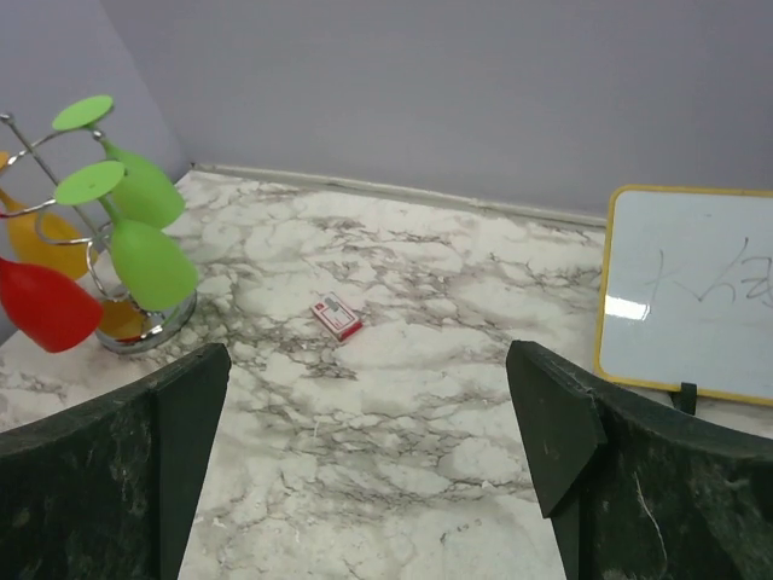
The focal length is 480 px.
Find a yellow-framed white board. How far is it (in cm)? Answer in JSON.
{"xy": [685, 301], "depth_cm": 48.1}
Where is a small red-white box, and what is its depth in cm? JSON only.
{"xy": [331, 311], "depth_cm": 62.8}
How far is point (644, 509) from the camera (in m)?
0.073
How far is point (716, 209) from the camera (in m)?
0.484
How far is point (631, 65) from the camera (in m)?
0.537
